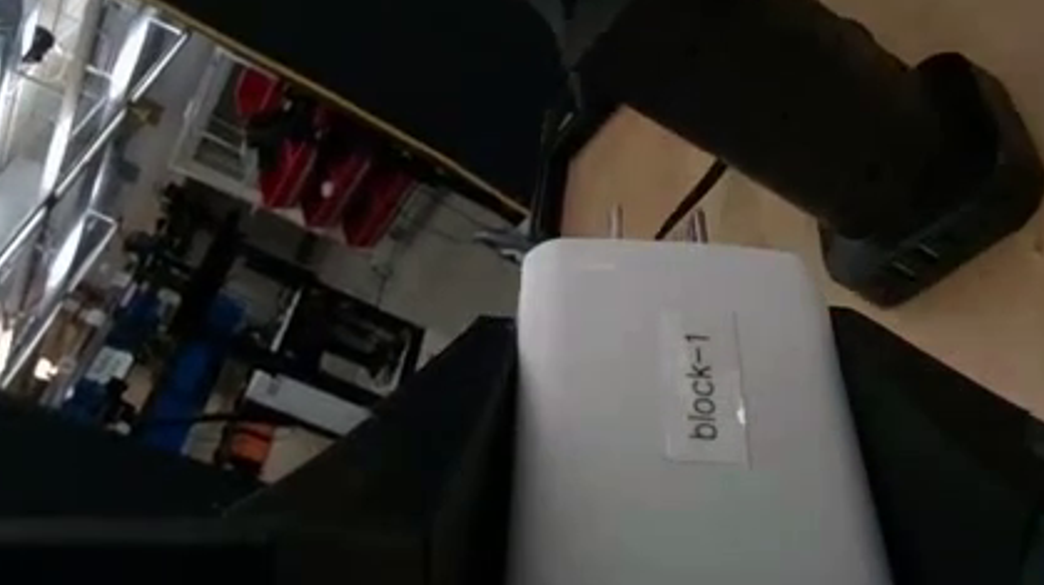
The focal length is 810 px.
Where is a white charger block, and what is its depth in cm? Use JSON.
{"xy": [693, 528], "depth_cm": 7.5}
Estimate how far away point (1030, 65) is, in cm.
29.4
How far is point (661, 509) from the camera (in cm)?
7.6
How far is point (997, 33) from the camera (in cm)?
31.7
